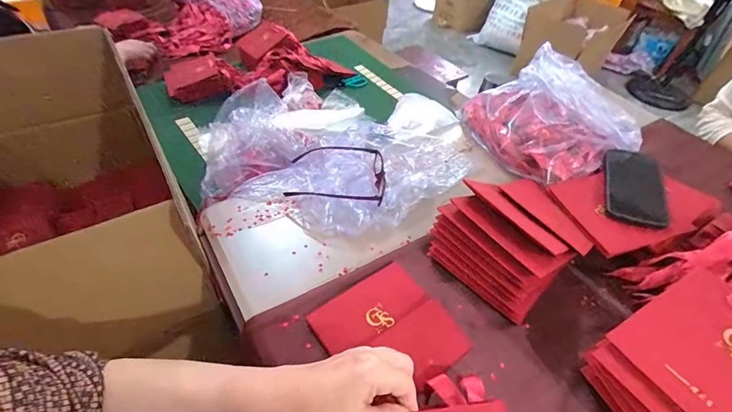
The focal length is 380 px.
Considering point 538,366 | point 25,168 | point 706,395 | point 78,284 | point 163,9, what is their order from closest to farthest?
point 706,395, point 538,366, point 78,284, point 25,168, point 163,9

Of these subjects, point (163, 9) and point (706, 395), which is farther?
point (163, 9)

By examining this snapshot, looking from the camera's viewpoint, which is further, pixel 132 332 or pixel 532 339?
pixel 132 332

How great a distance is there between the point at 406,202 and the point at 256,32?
112.9 cm

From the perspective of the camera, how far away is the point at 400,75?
152.8cm

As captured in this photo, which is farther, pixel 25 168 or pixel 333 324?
pixel 25 168

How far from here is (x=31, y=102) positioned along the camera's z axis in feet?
1.900

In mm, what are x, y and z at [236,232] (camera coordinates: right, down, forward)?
(-181, 38, 527)

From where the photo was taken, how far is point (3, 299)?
431mm

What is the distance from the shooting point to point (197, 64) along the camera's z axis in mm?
1219

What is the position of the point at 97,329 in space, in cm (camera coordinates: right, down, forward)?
(-35.1, 16.1, 49.0)

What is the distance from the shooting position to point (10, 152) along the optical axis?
1.997 ft

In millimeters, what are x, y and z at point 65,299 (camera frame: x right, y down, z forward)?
(-371, 116, 464)

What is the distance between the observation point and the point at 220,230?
1.734ft

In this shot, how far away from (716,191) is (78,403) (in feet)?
3.143

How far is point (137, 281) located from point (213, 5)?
1434mm

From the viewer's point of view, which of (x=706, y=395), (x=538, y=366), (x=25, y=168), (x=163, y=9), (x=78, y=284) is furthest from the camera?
(x=163, y=9)

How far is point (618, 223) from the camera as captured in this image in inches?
21.23

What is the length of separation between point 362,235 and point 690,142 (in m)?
0.752

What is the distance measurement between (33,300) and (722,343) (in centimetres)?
74.5

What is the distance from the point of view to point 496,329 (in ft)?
1.485

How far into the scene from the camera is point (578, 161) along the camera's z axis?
1.982ft

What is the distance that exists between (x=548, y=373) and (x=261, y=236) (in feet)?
1.317
